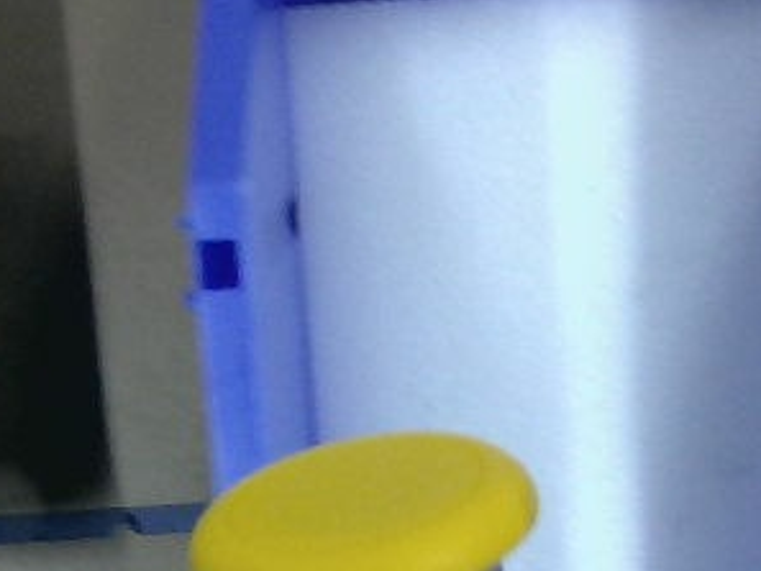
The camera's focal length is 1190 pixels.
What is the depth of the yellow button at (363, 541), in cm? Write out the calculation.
Actual size ≈ 4.1 cm
Opposite edges: (196, 569), (535, 513)
Apparent size = √((535 − 196)² + (569 − 513)²) = 344 px
Distance = focal length × actual size / apparent size = 1190 × 4.1 / 344 = 14.2 cm
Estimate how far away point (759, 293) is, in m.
0.346
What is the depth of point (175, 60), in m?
0.366
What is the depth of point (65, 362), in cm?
38.7
